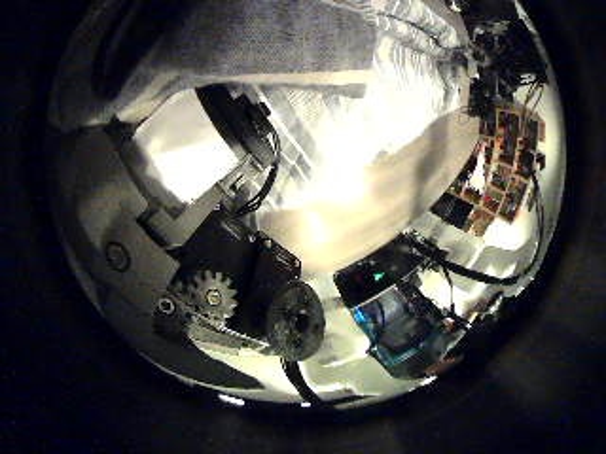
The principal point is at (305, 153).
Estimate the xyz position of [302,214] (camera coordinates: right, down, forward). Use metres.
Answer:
(-0.005, 0.099, 0.218)

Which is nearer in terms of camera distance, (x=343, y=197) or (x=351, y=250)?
(x=343, y=197)

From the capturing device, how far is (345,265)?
11.69 inches

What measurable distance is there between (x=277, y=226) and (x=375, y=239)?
0.840 feet

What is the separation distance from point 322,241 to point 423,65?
416mm

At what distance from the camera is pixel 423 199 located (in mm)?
324

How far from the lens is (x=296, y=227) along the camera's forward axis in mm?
222

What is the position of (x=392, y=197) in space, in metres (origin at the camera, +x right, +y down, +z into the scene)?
(0.190, 0.097, 0.273)

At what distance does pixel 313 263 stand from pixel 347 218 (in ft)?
0.434

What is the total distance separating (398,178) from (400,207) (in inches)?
3.57

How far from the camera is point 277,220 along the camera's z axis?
20.8cm

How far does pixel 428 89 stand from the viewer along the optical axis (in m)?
0.232

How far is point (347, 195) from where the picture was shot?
0.766 feet

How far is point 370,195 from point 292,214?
147mm

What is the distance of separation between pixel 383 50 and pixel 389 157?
185 mm

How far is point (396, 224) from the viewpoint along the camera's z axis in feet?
1.017

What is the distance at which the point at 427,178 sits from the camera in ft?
0.996

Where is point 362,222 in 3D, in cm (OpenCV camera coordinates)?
(11.7, 14.2, 26.4)

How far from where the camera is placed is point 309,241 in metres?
0.237
